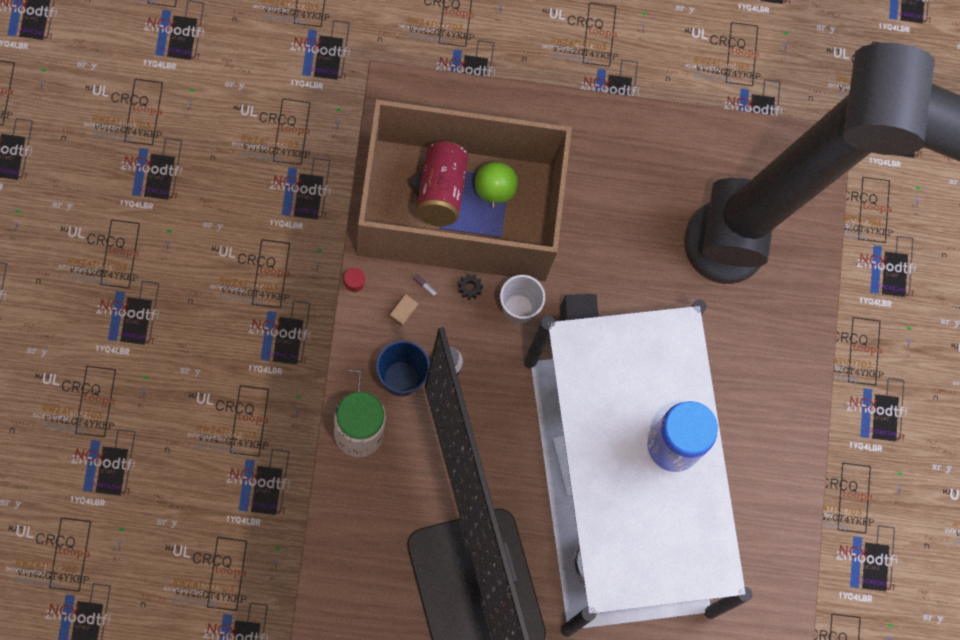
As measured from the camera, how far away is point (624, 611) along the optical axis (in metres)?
3.034

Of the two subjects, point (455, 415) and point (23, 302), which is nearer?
point (455, 415)

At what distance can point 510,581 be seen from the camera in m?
2.574

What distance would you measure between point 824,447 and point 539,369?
1.518ft

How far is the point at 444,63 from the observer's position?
405.9 cm

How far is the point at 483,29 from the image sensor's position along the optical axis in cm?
408.3

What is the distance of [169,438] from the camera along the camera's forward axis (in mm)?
3834

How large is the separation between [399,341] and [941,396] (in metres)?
1.409

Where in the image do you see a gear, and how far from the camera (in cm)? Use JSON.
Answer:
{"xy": [470, 281], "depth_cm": 313.3}

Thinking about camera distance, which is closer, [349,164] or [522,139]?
[522,139]

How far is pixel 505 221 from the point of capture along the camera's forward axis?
10.406ft

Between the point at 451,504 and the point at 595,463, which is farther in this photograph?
the point at 451,504

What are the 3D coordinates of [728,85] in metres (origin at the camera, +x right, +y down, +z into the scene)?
(0.509, -0.481, 4.095)

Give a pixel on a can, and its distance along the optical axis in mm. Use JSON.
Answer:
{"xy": [442, 184], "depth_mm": 3050}

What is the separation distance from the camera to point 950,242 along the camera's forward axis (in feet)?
13.285

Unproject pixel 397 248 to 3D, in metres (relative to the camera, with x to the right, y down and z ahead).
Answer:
(-0.127, -0.110, 3.075)

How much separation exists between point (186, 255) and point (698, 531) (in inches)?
58.28

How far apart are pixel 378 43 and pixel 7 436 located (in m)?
1.076

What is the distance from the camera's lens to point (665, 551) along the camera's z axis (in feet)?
9.196
